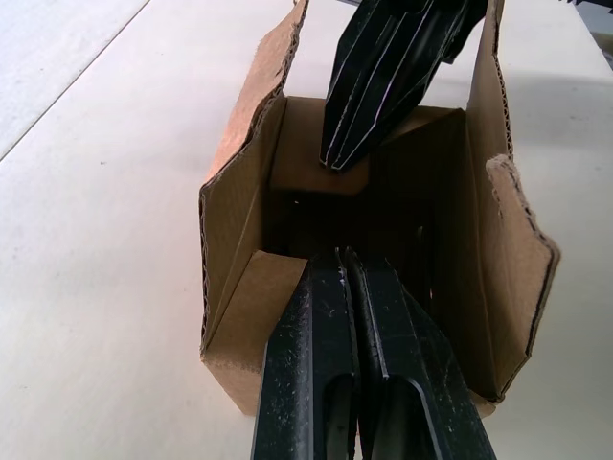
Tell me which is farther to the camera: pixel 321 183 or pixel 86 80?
pixel 86 80

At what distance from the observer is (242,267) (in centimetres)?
10.0

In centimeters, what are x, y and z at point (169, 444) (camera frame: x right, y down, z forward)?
(-4.4, 6.8, 11.8)

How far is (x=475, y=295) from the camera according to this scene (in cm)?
8.8

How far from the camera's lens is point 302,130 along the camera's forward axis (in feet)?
0.44

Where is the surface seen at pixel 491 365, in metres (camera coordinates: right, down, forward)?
(0.038, 0.028, 0.076)

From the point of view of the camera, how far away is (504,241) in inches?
2.82

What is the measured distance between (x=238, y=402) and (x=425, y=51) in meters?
0.12

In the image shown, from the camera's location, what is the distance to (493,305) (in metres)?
0.08

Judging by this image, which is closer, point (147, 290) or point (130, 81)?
point (147, 290)

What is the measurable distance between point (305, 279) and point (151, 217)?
12.8cm

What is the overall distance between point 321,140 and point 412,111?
0.112 ft

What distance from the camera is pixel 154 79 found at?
24.1cm

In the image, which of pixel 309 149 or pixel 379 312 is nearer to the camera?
pixel 379 312

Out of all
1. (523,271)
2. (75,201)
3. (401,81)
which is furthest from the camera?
(75,201)

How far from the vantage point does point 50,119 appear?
0.22 m

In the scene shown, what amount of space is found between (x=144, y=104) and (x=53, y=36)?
11.7 cm

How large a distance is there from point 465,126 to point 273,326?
0.09 metres

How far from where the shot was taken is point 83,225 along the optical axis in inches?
6.95

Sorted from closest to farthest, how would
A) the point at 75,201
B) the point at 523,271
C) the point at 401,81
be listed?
the point at 523,271
the point at 401,81
the point at 75,201

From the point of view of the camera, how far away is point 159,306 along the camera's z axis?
15.1 centimetres

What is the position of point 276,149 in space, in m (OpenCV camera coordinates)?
(-0.010, -0.027, 0.130)

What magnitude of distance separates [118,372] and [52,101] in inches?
7.20
